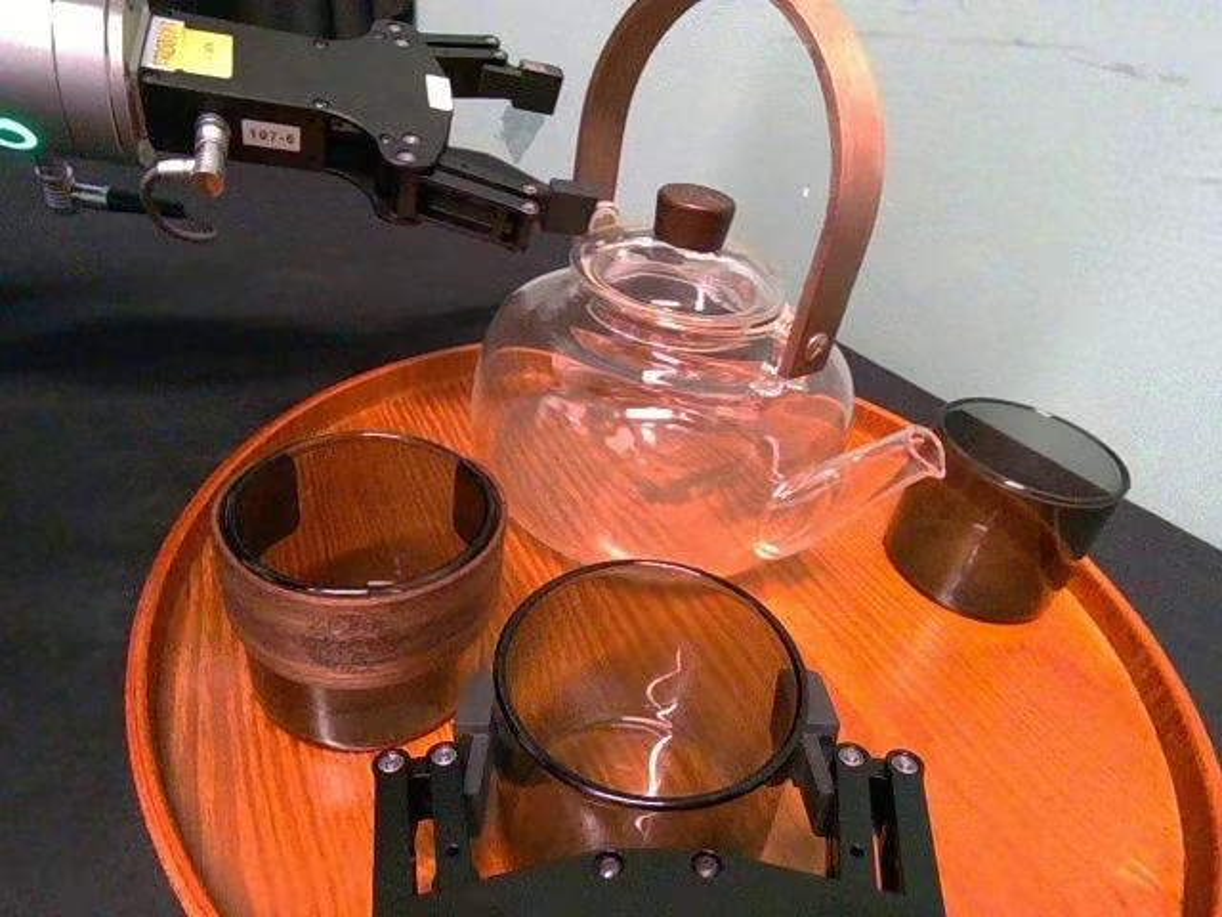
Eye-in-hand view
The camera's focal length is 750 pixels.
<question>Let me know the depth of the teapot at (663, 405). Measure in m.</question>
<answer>About 0.23 m from the camera.</answer>
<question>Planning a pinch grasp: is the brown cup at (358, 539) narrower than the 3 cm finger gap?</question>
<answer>nope</answer>
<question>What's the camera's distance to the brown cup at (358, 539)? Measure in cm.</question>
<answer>Somewhere near 23 cm.</answer>
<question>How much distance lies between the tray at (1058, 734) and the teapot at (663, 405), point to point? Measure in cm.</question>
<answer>The distance is about 16 cm.</answer>
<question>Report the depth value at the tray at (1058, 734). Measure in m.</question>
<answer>0.24 m.</answer>
